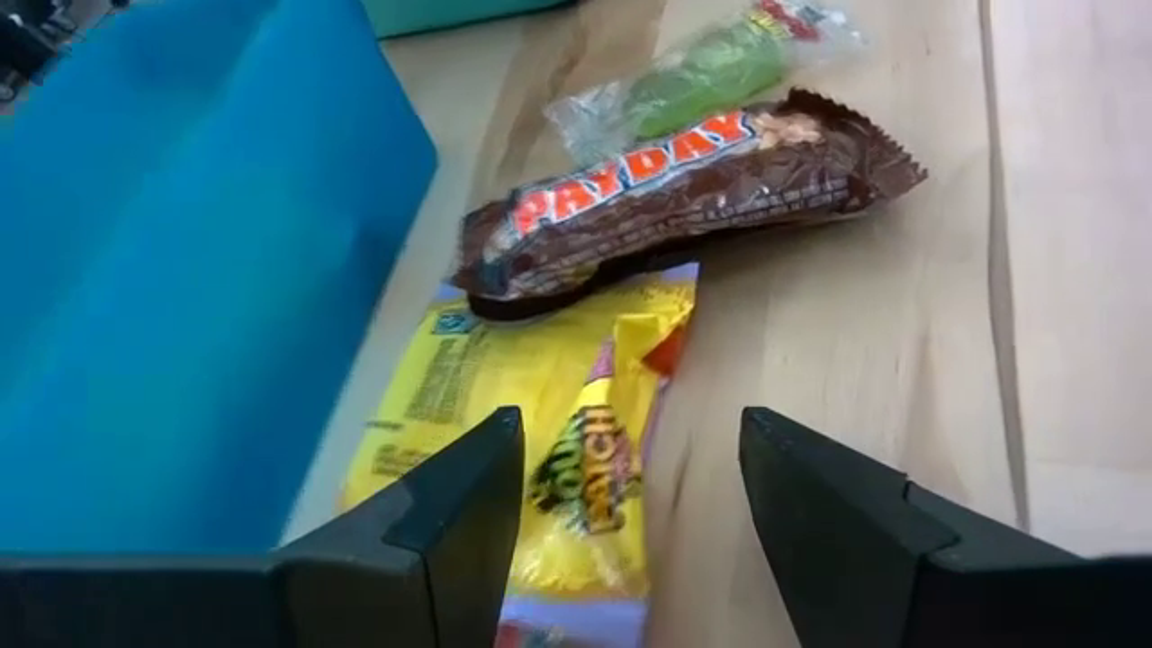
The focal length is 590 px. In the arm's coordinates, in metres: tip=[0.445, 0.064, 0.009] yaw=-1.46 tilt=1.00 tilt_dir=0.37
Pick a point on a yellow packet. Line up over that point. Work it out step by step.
Yellow packet: pixel (540, 423)
Spot straight below the gripper: (635, 431)
Gap right in the picture ≈ -0.019 m
Gap up in the picture ≈ 0.004 m
Picture right, in the arm's axes = (cos(yaw), sin(yaw)) = (cos(-1.46), sin(-1.46)) = (0.111, -0.994)
Picture up, in the arm's axes = (-sin(yaw), cos(yaw)) = (0.994, 0.111)
Move = gap right * picture right + gap up * picture up = -0.019 * (0.111, -0.994) + 0.004 * (0.994, 0.111) = (0.002, 0.019) m
Target = tip + move = (0.445, 0.064) + (0.002, 0.019) = (0.447, 0.083) m
Length of the move = sqrt(0.002^2 + 0.019^2) = 0.019 m
Lined up before the move (within 0.02 m)? 0.019 < 0.02, so yes
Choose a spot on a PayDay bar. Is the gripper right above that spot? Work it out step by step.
PayDay bar: pixel (693, 171)
Spot straight below the gripper: (635, 431)
Gap right in the picture ≈ 0.020 m
Gap up in the picture ≈ 0.048 m
Picture right, in the arm's axes = (cos(yaw), sin(yaw)) = (cos(-1.46), sin(-1.46)) = (0.111, -0.994)
Picture up, in the arm's axes = (-sin(yaw), cos(yaw)) = (0.994, 0.111)
Move = gap right * picture right + gap up * picture up = 0.020 * (0.111, -0.994) + 0.048 * (0.994, 0.111) = (0.050, -0.015) m
Target = tip + move = (0.445, 0.064) + (0.050, -0.015) = (0.495, 0.049) m
Length of the move = sqrt(0.050^2 + (-0.015)^2) = 0.052 m
Lined up (within 0.02 m)? 0.052 >= 0.02, so no
